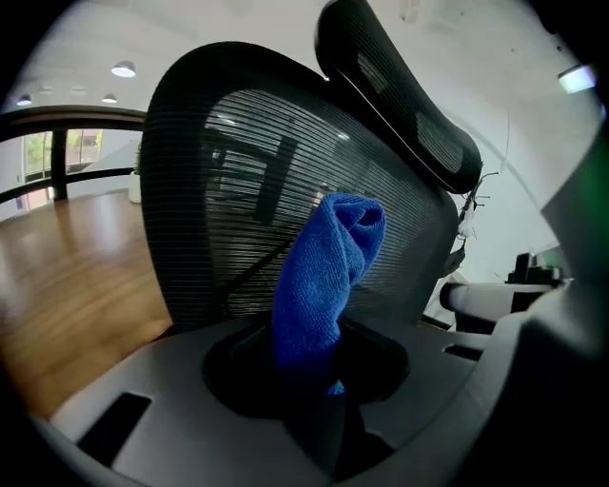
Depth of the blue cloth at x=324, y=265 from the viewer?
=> 78 millimetres
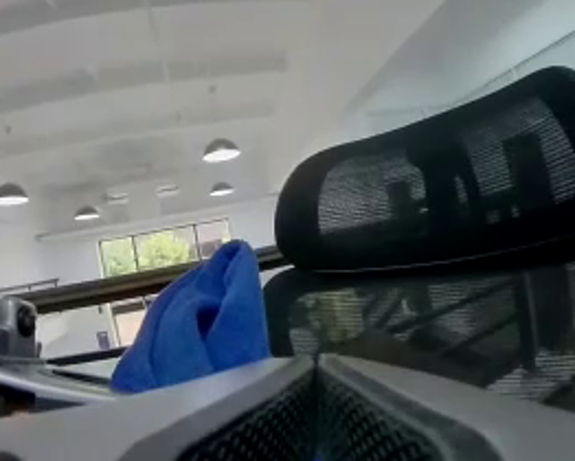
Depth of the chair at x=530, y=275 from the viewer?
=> 252 millimetres
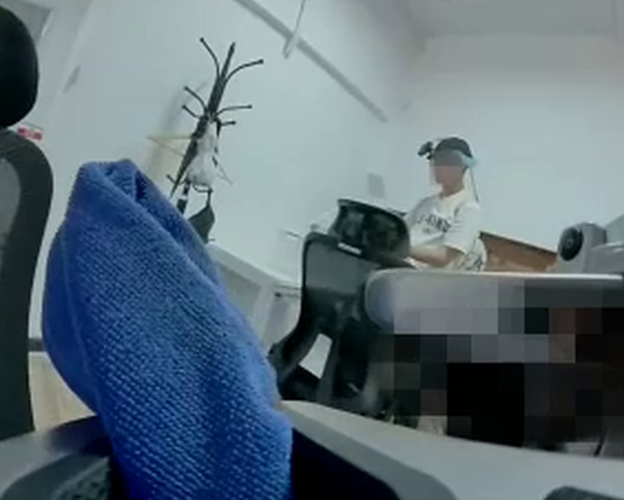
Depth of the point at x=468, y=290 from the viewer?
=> 127 millimetres
